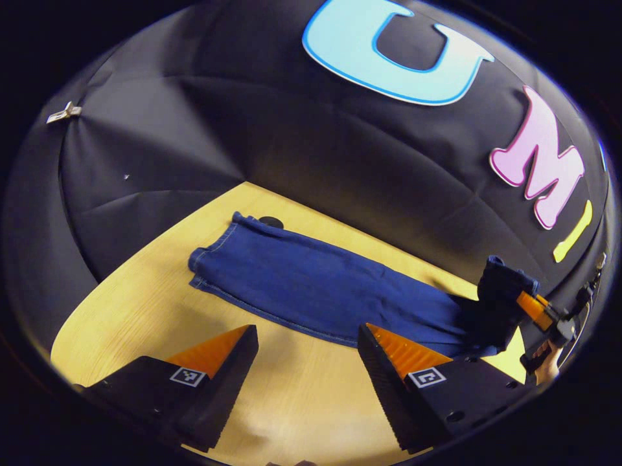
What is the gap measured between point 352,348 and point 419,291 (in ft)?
0.737

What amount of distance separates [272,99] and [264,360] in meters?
0.462

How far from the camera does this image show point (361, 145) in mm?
330

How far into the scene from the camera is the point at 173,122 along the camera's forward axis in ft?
1.056

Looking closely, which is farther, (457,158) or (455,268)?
(455,268)

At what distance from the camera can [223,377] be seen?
7.0 centimetres

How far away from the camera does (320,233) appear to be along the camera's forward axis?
0.471 m

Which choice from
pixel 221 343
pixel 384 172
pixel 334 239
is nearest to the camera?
pixel 221 343

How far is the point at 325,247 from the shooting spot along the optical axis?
1.267 ft

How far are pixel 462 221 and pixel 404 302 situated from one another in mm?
242

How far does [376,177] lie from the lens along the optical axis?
1.233 ft

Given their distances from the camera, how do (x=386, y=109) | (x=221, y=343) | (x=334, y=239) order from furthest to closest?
(x=334, y=239)
(x=386, y=109)
(x=221, y=343)

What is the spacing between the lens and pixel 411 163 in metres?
0.320

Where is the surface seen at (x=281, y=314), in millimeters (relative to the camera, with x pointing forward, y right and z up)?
(257, -40, -125)

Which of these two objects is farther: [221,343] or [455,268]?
[455,268]

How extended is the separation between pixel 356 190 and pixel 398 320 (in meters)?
0.306

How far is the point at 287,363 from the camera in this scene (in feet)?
0.686

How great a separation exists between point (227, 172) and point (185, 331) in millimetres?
437

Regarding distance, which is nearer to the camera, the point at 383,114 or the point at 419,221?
the point at 383,114

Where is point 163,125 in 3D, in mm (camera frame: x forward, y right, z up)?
(311, -323, 271)

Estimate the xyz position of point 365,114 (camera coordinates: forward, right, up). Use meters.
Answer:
(0.277, 0.089, 0.217)

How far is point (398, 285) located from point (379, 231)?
0.178 m

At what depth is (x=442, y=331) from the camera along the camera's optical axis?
31.9cm
